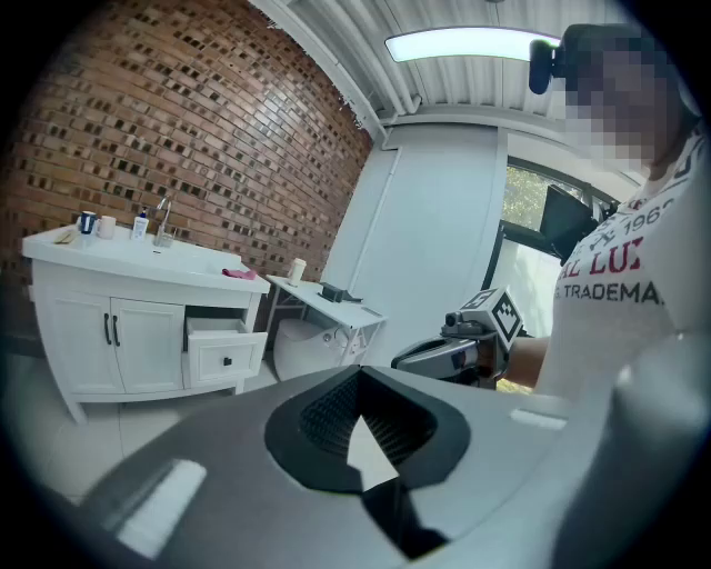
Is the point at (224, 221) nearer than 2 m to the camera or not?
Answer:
yes
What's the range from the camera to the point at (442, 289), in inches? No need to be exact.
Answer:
approximately 49 in
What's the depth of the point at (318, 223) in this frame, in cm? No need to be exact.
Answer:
approximately 156 cm
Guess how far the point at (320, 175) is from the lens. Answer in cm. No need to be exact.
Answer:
approximately 138 cm
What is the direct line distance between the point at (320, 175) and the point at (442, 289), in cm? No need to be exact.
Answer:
approximately 146 cm
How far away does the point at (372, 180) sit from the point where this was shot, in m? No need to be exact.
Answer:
approximately 1.70 m
